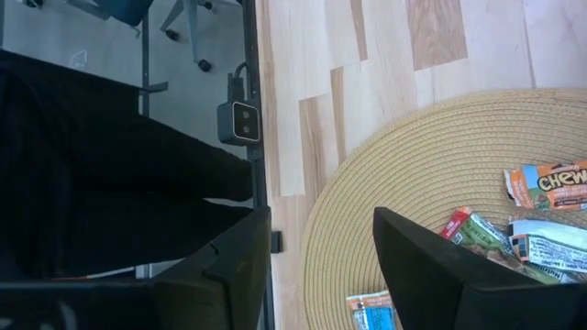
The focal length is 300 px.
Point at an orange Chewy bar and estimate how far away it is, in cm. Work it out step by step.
Position in the image: (547, 187)
Endpoints: (545, 164), (549, 208)
Size in the image = √((549 - 545)² + (208 - 164)²) = 44 px
Actual size ≈ 3.3 cm
Distance from the camera = focal length × actual size / size in the image = 300 × 3.3 / 44 = 22.5 cm
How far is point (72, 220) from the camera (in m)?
0.541
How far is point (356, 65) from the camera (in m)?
0.316
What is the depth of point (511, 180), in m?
0.235
